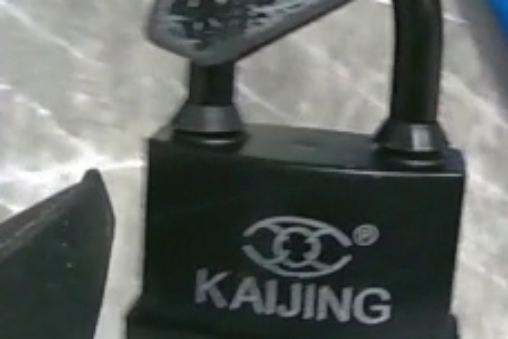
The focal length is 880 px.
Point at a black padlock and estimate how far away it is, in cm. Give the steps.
Pixel: (288, 315)
Edge pixels: (147, 197), (459, 209)
Size in the image = sqrt((459 - 147)^2 + (209 - 197)^2) = 312 px
Real size: about 4.9 cm
Distance = focal length * real size / size in the image = 880 * 4.9 / 312 = 13.8 cm
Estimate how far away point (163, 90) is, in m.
0.336
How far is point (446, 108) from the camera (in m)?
0.392
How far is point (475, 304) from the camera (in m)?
0.403
